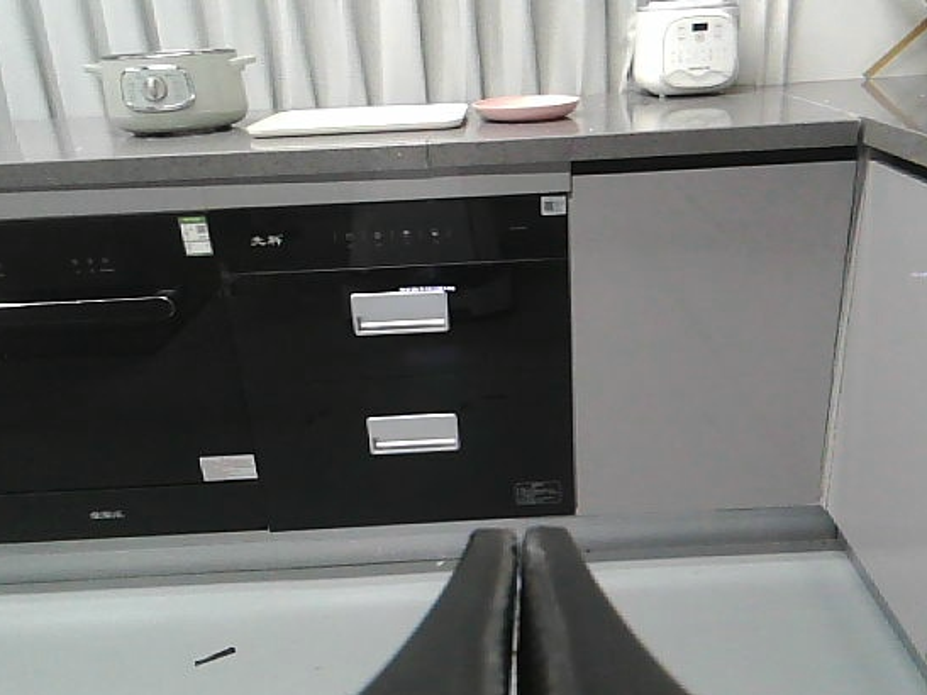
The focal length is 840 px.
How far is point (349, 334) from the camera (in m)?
1.47
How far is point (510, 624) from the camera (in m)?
0.09
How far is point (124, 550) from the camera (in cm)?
166.2
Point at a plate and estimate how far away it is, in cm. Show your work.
Pixel: (500, 109)
Opposite edges: (475, 108), (573, 108)
Span in the image = 573 − 475 = 98 px
Physical span ≈ 17.6 cm
Distance from the camera = focal length × physical span ÷ span in the image = 840 × 17.6 ÷ 98 = 150.9 cm
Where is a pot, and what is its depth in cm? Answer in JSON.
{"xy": [161, 92], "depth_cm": 146.7}
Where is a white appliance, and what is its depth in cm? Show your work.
Pixel: (685, 38)
Opposite edges: (636, 47), (738, 47)
Span in the image = 738 − 636 = 102 px
Physical span ≈ 20.4 cm
Distance from the camera = focal length × physical span ÷ span in the image = 840 × 20.4 ÷ 102 = 168.0 cm
